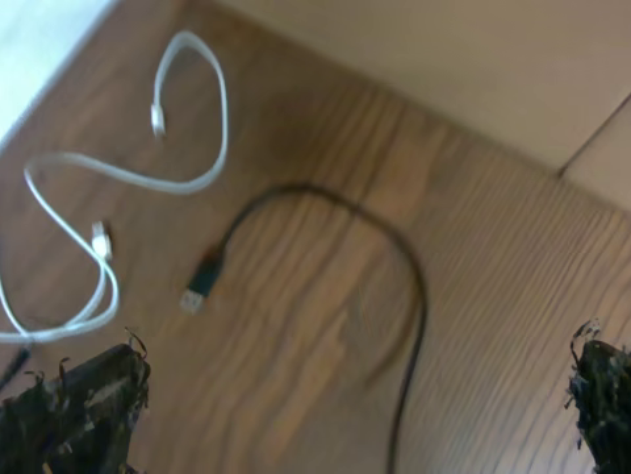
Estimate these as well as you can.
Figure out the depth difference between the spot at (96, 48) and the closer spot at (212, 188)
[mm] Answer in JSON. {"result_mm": 59}
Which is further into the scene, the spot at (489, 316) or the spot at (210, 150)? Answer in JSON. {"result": "spot at (210, 150)"}
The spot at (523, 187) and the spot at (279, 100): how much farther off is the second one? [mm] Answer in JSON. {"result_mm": 59}
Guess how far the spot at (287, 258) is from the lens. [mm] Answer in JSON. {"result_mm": 316}
